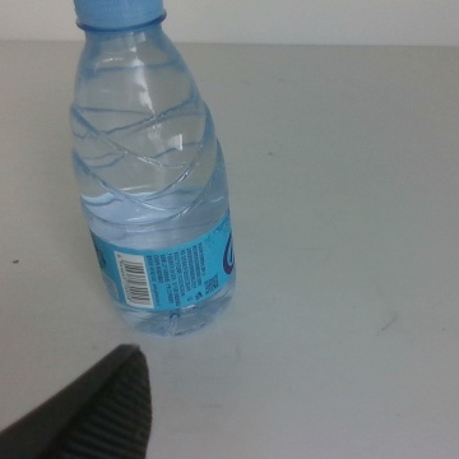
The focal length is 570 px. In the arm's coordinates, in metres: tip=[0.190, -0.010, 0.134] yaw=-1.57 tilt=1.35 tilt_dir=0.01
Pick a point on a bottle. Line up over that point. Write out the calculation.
Bottle: at (148, 153)
Going straight down, the gripper lands: below the image
Offset right in the image ≈ -0.061 m
Offset up in the image ≈ 0.122 m
Image right, in the arm's axes = (cos(yaw), sin(yaw)) = (cos(-1.57), sin(-1.57)) = (0.001, -1.000)
Image up, in the arm's axes = (-sin(yaw), cos(yaw)) = (1.000, 0.001)
Move = offset right × image right + offset up × image up = -0.061 × (0.001, -1.000) + 0.122 × (1.000, 0.001) = (0.122, 0.061) m
Goal = tip + move = (0.190, -0.010) + (0.122, 0.061) = (0.312, 0.051) m
Length of the move = √(0.122² + 0.061²) = 0.136 m
Lined up already (within 0.02 m)? 0.136 ≥ 0.02, so no
